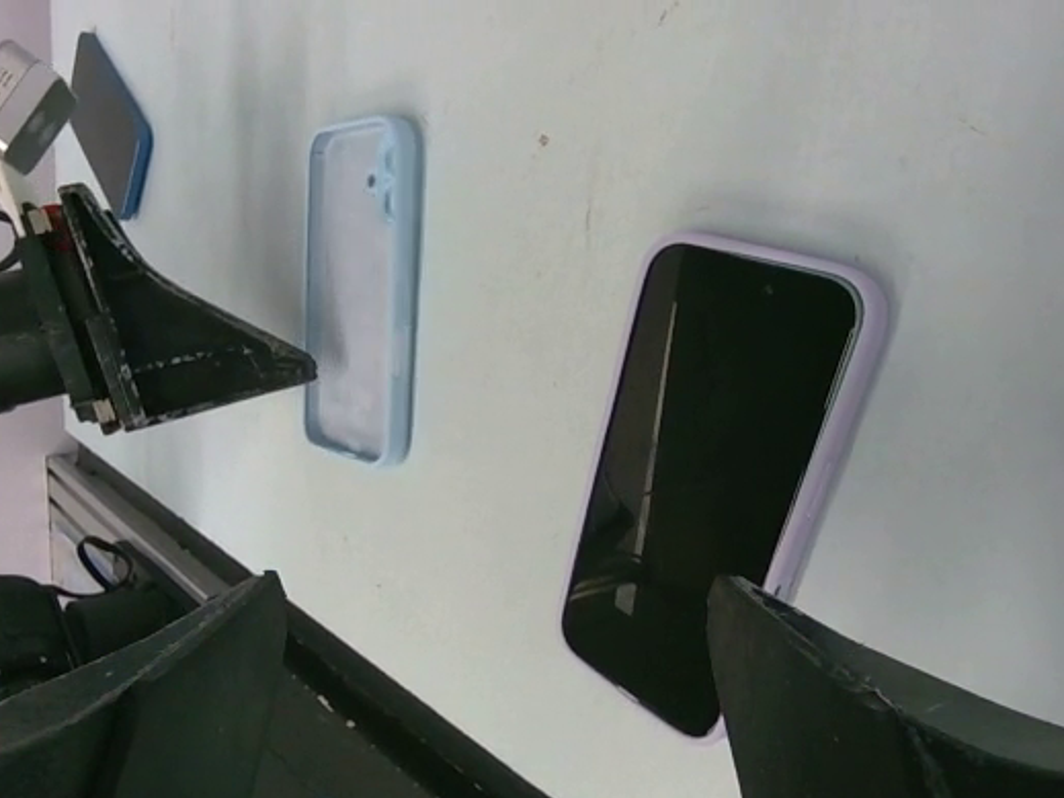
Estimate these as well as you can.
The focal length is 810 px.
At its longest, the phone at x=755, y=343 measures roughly 15 cm.
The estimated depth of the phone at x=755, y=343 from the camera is 22 cm.
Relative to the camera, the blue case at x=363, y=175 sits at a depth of 36 cm.
